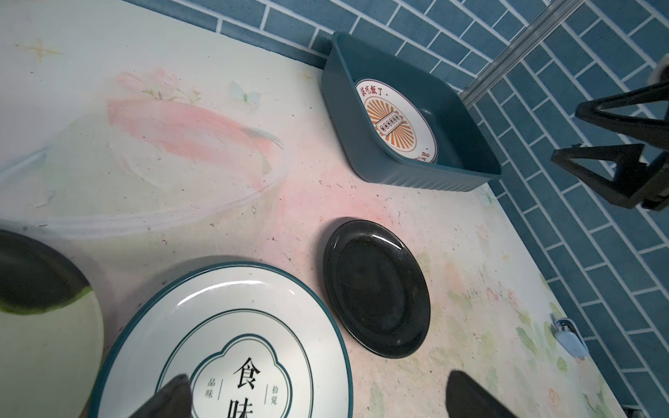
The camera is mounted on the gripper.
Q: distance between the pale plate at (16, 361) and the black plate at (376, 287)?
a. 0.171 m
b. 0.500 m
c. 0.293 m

c. 0.293 m

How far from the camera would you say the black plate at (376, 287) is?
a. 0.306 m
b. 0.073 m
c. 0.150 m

a. 0.306 m

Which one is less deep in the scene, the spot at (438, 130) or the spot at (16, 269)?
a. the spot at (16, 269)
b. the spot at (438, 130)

a. the spot at (16, 269)

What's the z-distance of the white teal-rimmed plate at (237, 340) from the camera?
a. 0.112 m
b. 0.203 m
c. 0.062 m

b. 0.203 m

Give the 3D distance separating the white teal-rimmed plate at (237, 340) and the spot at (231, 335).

0.006 m

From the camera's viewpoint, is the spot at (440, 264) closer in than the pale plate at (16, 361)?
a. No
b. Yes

a. No

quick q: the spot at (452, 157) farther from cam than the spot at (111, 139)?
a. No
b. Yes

b. Yes

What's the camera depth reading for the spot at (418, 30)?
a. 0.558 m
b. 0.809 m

a. 0.558 m

